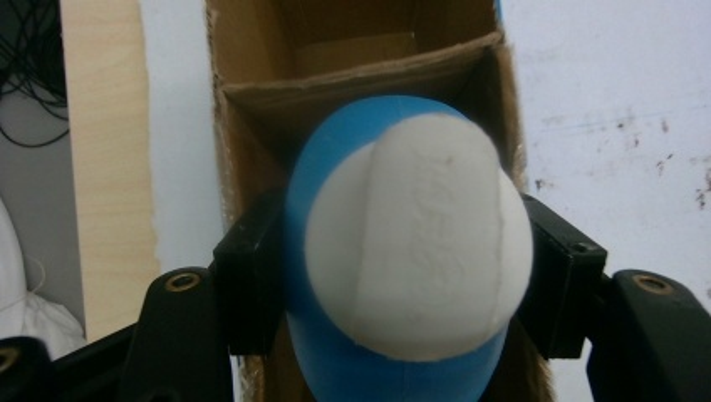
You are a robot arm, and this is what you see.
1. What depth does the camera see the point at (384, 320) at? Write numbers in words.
Six centimetres.
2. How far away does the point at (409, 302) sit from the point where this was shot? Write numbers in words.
Six centimetres.
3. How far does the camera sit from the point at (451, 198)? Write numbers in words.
Six centimetres.
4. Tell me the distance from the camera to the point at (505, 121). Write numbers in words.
Twelve centimetres.
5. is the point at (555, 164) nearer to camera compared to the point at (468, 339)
No.
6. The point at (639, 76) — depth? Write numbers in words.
Twenty-seven centimetres.
